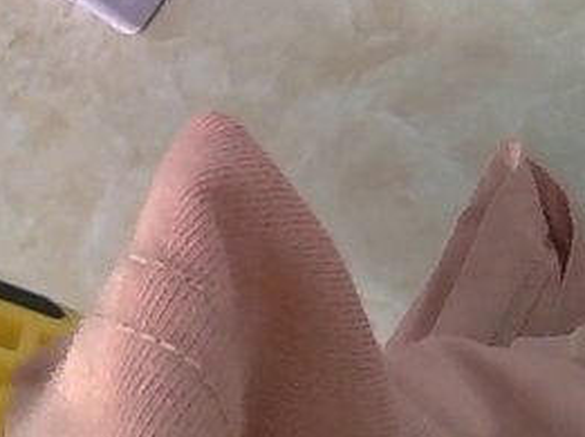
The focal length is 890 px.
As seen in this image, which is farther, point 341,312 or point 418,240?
point 418,240

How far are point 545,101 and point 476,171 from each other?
34 millimetres

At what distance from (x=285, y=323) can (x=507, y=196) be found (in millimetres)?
212

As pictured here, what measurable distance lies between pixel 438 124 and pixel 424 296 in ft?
0.237

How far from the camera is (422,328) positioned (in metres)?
0.296

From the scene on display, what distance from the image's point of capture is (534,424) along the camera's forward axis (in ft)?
0.682

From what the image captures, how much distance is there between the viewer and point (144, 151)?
1.409 feet

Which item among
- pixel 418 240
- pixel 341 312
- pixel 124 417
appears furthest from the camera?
pixel 418 240

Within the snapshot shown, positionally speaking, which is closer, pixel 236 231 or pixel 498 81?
pixel 236 231

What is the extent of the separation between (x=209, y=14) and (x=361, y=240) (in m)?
0.165

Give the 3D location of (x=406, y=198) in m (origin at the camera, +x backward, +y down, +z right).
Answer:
(-0.334, -0.008, 0.042)

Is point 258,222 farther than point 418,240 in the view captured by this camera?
No

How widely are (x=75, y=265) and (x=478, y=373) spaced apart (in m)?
0.261

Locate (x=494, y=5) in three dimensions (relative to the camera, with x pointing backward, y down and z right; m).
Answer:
(-0.345, -0.082, 0.077)

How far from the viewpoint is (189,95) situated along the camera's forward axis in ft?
1.398

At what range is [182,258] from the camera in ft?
0.235

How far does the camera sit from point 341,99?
370 mm

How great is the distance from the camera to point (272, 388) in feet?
0.282

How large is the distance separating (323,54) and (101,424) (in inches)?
13.12

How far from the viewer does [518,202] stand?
0.281 meters

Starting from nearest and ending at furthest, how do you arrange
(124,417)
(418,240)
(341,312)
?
(124,417) < (341,312) < (418,240)

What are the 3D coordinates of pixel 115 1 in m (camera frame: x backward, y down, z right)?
(-0.444, -0.112, -0.091)

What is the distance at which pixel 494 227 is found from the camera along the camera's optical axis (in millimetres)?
280
